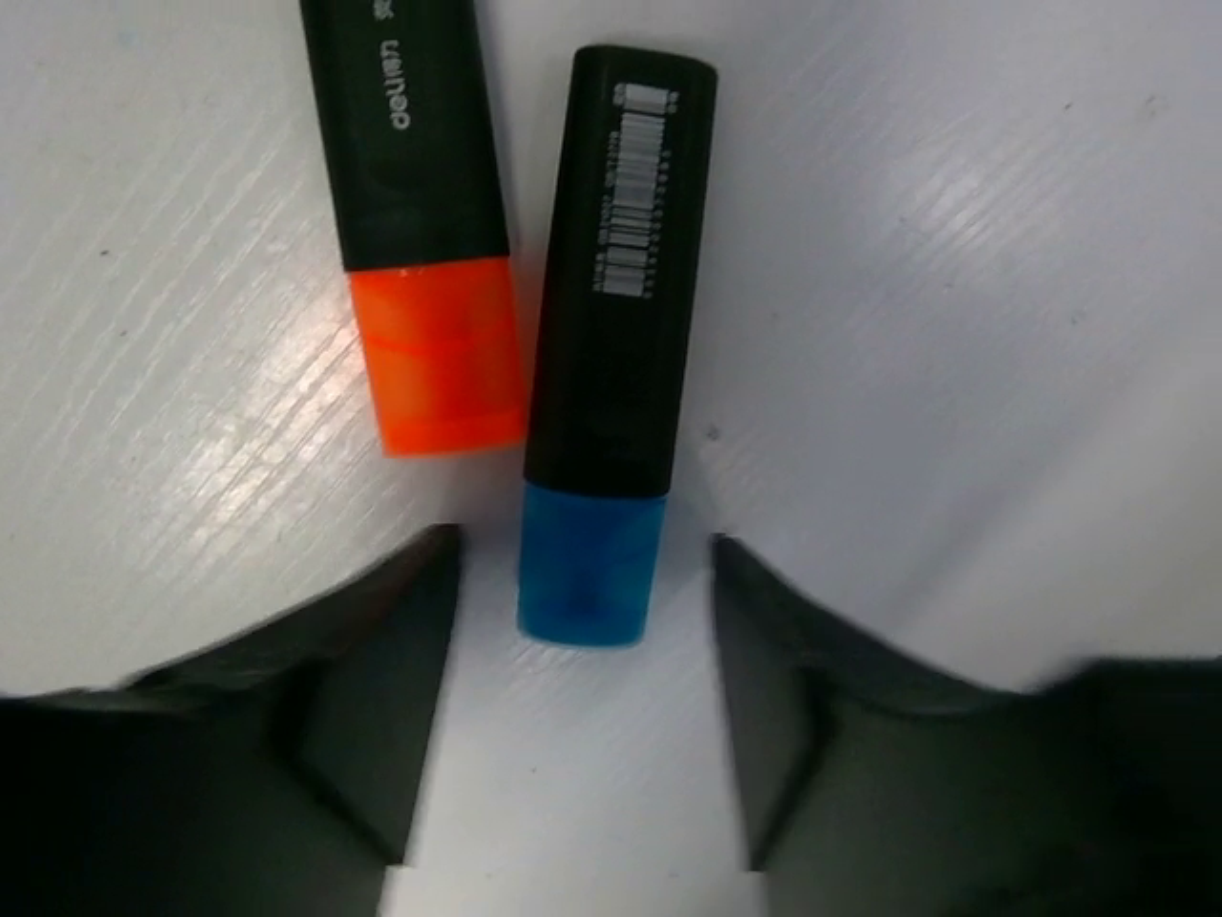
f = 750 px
The blue highlighter seen at (638, 125) — depth (centimetres)? Tell me briefly.
Answer:
11.8 cm.
For this image, determine the depth of the orange highlighter seen at (401, 94). (in centimetres) Tell me briefly.
Answer:
11.1 cm from the camera.
check: width of the blue highlighter seen at (638, 125) < 6 cm?
Answer:
yes
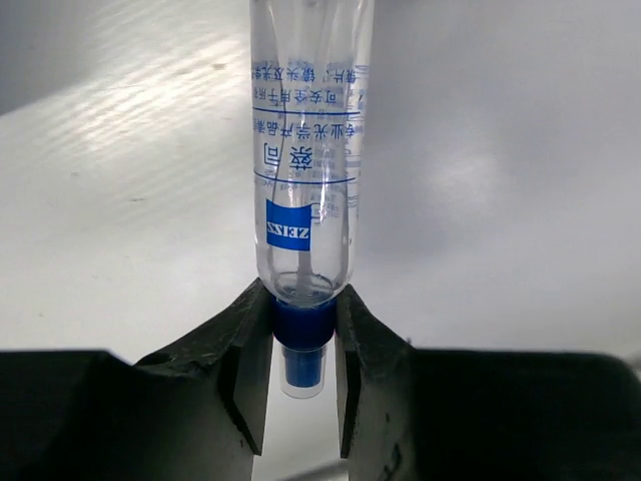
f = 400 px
The small blue label seen at (287, 222) — depth (centimetres)? Tell me briefly.
Answer:
11.3 cm.
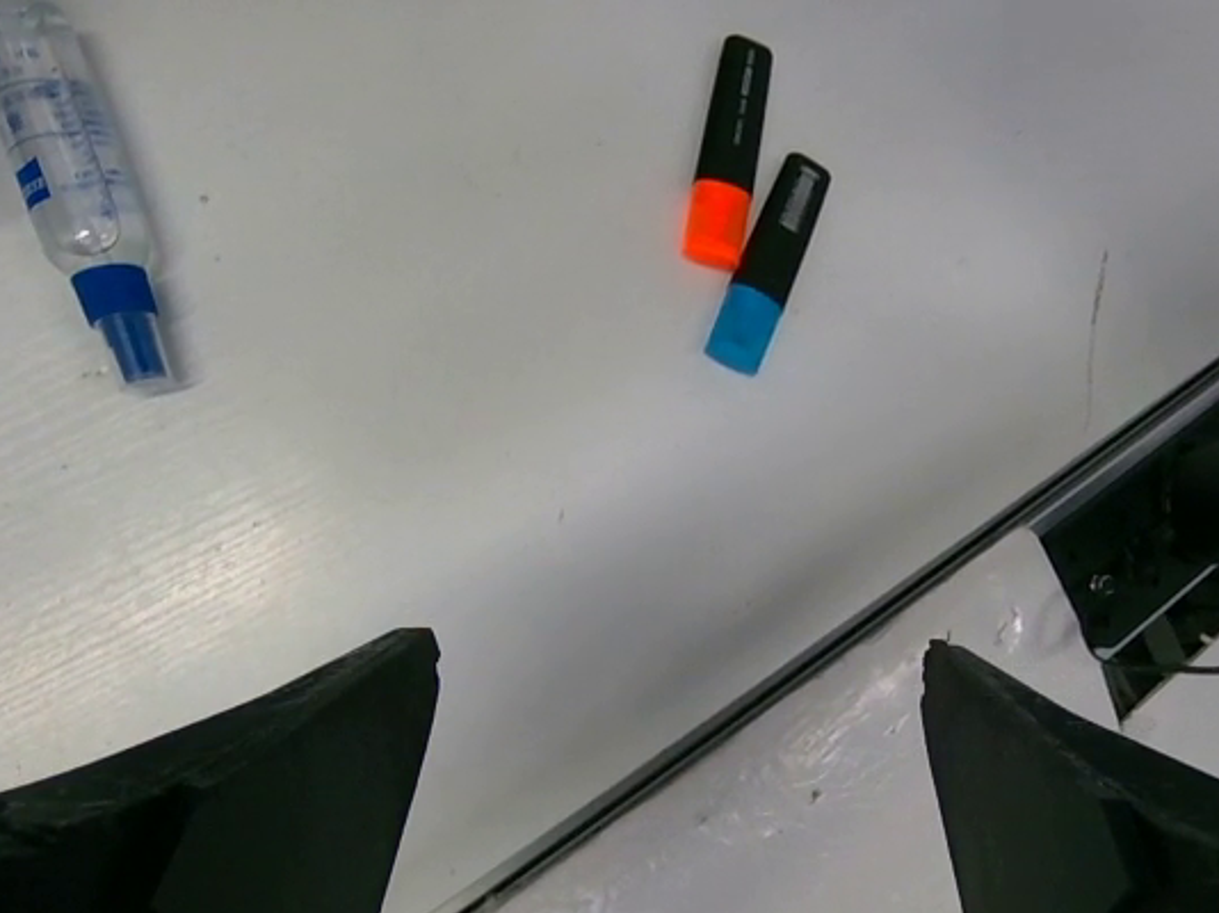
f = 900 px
The orange highlighter seen at (717, 227) — depth (centimetres)? Tell me briefly.
Answer:
38.7 cm.
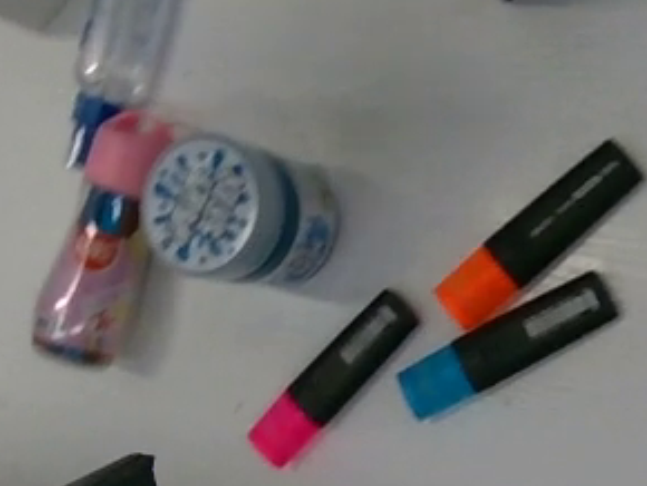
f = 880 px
The orange highlighter seen at (554, 221) — depth (centimetres)? Tell me briefly.
Answer:
38.1 cm.
